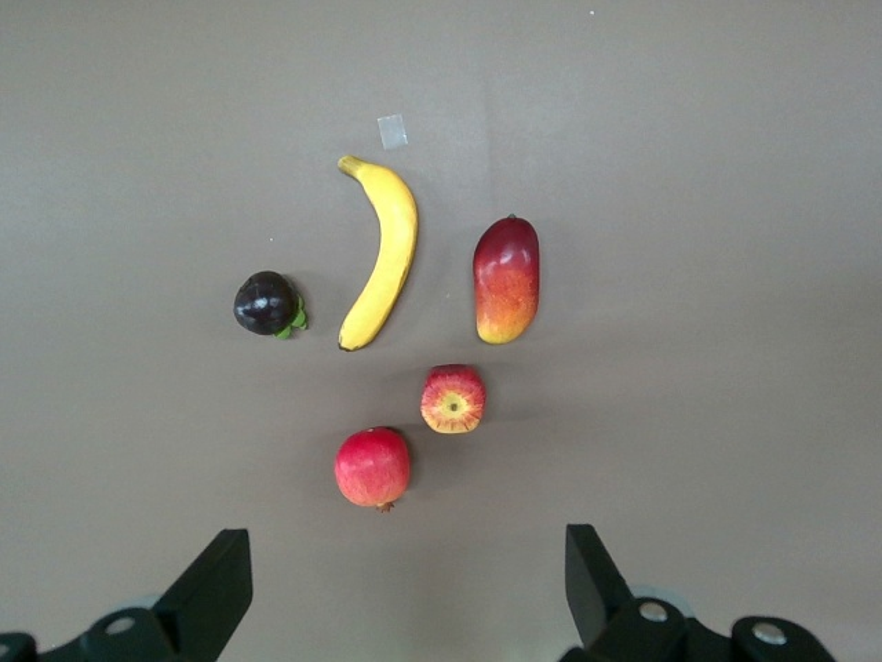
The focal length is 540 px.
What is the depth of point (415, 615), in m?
0.631
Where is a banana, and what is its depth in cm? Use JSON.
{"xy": [387, 192], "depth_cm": 50.7}
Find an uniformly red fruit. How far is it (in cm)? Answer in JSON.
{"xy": [372, 465], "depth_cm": 52.5}
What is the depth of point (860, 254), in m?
0.529
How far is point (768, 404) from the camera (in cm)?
56.3
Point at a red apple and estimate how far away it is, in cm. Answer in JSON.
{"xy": [451, 407], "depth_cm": 51.2}
